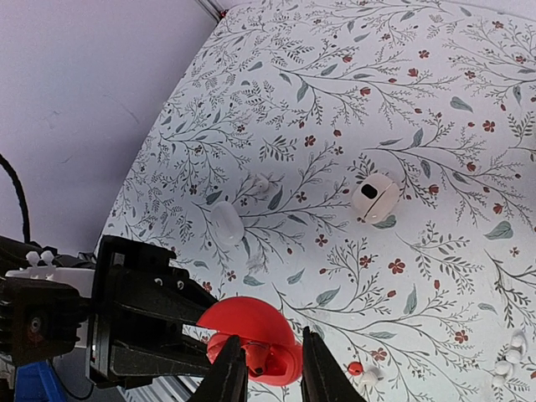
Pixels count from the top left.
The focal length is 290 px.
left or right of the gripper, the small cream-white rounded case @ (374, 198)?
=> right
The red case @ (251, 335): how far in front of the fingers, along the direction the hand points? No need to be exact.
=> 1 centimetre
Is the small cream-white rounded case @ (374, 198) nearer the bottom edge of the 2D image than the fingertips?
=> no
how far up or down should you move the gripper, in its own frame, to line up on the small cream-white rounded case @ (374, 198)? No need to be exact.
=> down by 3 centimetres
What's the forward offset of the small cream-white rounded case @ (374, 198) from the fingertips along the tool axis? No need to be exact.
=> 20 centimetres
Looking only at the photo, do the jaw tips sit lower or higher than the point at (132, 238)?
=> lower
